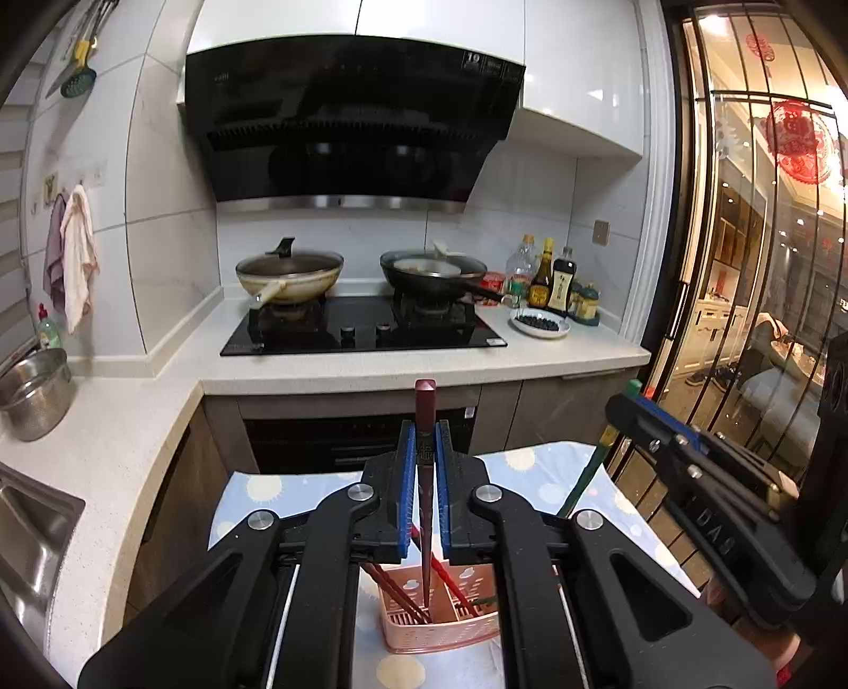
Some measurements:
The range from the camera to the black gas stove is 967 millimeters.
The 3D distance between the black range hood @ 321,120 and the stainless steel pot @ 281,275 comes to 418 millimeters.
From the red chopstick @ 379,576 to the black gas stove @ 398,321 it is 796 millimeters.
